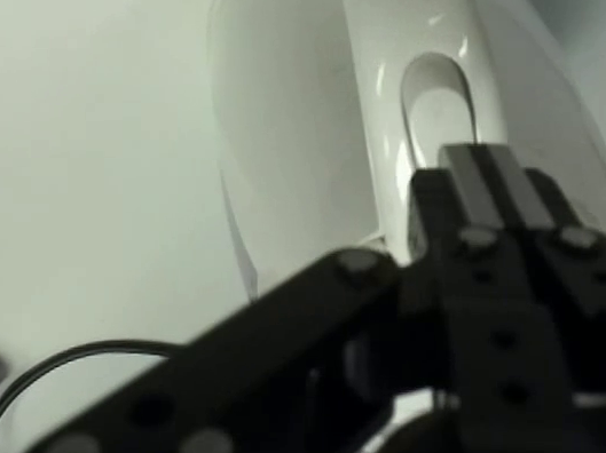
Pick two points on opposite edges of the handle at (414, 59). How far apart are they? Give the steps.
Actual size ≈ 3.3 cm
Edges: (355, 72), (485, 45)
Size in the image = √((485 − 355)² + (72 − 45)²) = 133 px
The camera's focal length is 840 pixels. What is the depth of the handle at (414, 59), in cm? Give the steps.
Distance = focal length × actual size ÷ size in the image = 840 × 3.3 ÷ 133 = 20.8 cm
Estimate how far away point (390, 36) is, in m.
0.209
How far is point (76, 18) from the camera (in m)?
0.424
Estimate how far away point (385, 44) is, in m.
0.209
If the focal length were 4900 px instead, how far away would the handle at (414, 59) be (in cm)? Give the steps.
Distance = focal length × actual size ÷ size in the image = 4900 × 3.3 ÷ 133 = 121.6 cm
